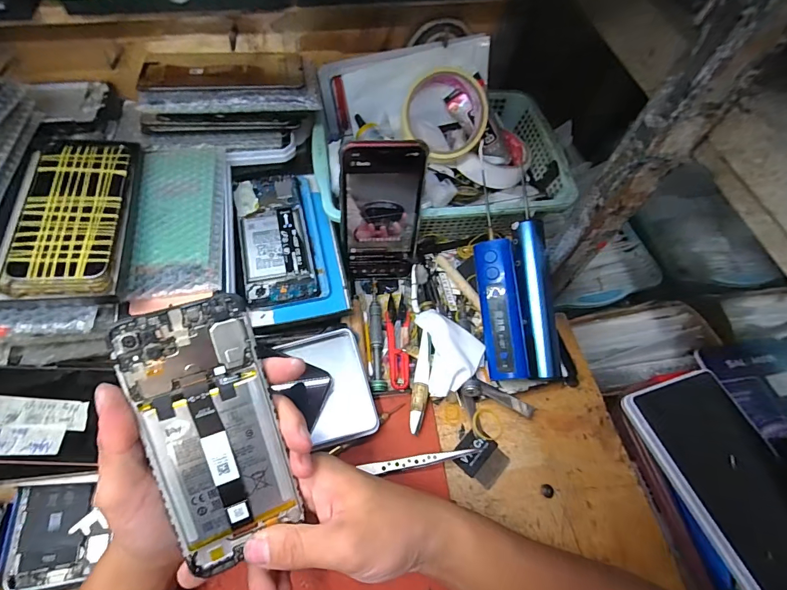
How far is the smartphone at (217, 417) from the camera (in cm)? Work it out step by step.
Opposite edges: (170, 308), (242, 560)
True size across the line of sight ≈ 15.5 cm
Size in pixels = √((242 − 170)² + (560 − 308)²) = 262 px
Focal length ≈ 390 px
Distance = focal length × true size / size in pixels = 390 × 15.5 / 262 = 23.1 cm
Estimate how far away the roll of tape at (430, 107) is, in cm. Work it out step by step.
Opposite edges: (445, 67), (445, 163)
True size across the line of sight ≈ 10.5 cm
Size in pixels = 163 − 67 = 96 px
Distance = focal length × true size / size in pixels = 390 × 10.5 / 96 = 42.7 cm
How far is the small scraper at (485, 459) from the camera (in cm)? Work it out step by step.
Opposite edges: (461, 437), (504, 470)
True size across the line of sight ≈ 4.9 cm
Size in pixels = √((504 − 461)² + (470 − 437)²) = 54 px
Distance = focal length × true size / size in pixels = 390 × 4.9 / 54 = 35.4 cm
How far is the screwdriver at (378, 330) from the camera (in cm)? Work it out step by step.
Opposite edges: (373, 282), (379, 392)
True size across the line of sight ≈ 11.2 cm
Size in pixels = √((379 − 373)² + (392 − 282)²) = 110 px
Distance = focal length × true size / size in pixels = 390 × 11.2 / 110 = 39.7 cm
